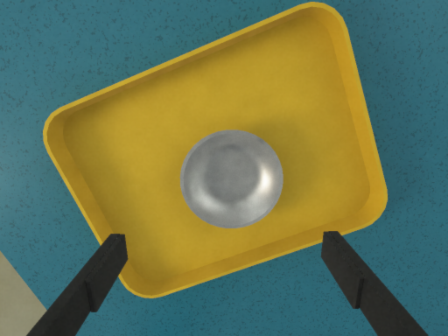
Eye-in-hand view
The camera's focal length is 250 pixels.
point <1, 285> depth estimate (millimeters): 488
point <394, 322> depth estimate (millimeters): 69
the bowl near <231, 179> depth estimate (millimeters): 234
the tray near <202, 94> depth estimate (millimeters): 220
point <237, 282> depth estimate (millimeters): 270
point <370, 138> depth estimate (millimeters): 208
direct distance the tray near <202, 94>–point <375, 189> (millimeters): 180
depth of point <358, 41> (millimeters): 212
